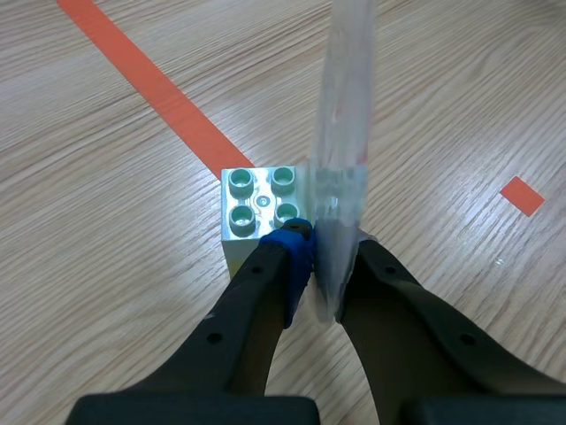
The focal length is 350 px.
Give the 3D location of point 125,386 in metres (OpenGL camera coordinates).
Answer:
(-0.061, -0.063, -0.131)

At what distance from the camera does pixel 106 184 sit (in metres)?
0.171

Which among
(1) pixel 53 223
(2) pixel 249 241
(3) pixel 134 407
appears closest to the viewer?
(3) pixel 134 407

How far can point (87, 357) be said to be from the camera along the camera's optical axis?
0.134 metres

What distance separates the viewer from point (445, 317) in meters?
0.069

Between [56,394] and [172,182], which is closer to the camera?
[56,394]

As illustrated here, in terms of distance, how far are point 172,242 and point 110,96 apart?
10.1 cm

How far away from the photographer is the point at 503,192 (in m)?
0.193

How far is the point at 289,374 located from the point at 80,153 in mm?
150

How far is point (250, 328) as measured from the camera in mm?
70

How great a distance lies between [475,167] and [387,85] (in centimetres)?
7.6

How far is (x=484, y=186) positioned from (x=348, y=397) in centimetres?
13.7

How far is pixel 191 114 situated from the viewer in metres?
0.197

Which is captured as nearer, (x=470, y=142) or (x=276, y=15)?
(x=470, y=142)

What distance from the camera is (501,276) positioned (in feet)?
0.552

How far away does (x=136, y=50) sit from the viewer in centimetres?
21.7

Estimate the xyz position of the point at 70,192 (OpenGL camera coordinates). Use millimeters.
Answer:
(-104, 13, -166)

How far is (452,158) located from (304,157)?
0.286 feet

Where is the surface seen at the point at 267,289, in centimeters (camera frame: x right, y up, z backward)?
(-0.4, -1.7, -8.4)

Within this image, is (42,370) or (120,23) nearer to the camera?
(42,370)

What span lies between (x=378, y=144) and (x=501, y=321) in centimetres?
11.0

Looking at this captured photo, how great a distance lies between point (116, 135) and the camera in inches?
7.30

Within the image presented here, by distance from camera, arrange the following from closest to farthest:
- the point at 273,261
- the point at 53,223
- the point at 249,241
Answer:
the point at 273,261, the point at 249,241, the point at 53,223
